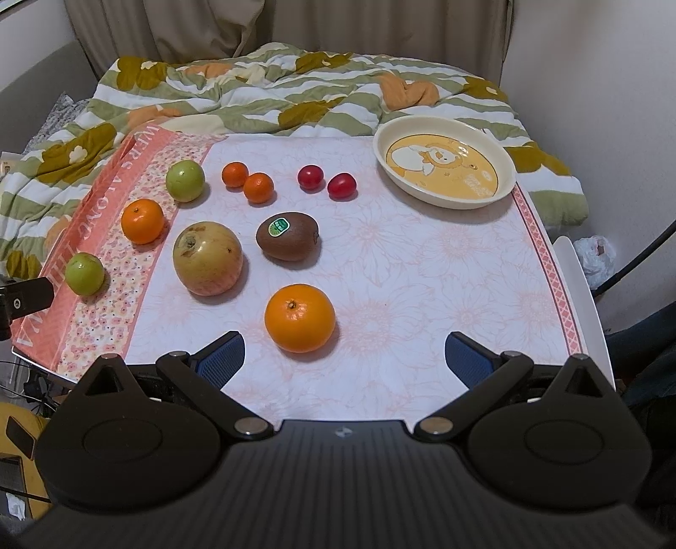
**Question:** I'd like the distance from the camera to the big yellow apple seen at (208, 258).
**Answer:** 26.3 cm

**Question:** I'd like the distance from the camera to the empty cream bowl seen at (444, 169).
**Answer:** 40.8 cm

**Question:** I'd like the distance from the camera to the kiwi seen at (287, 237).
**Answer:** 29.5 cm

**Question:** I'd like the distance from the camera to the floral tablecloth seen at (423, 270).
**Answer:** 31.9 cm

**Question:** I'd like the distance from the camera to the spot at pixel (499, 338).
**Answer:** 27.2 cm

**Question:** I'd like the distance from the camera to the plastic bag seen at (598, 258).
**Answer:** 64.7 cm

